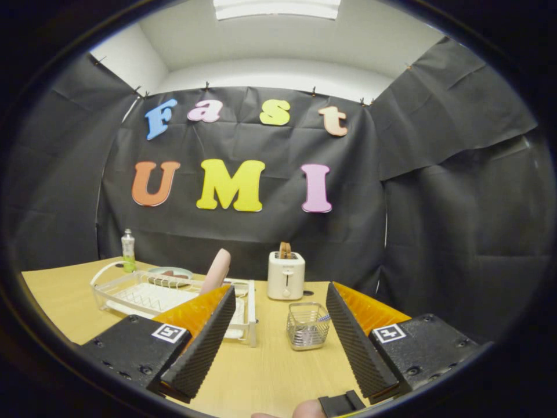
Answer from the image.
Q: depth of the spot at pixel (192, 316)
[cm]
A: 8.5 centimetres.
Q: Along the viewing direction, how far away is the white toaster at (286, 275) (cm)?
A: Roughly 55.0 centimetres from the viewpoint.
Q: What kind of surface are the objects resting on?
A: A light wooden table
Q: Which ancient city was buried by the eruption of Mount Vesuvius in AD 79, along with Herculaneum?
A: Pompeii
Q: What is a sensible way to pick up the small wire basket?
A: Grip it gently by its rim
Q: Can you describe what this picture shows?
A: A two-jawed gripper faces a table with a toaster, a dish rack and a wire basket, in front of black cloth with colourful letters spelling "Fast UMI".
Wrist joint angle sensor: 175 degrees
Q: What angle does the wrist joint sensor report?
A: The wrist joint sensor reports 175 degrees.
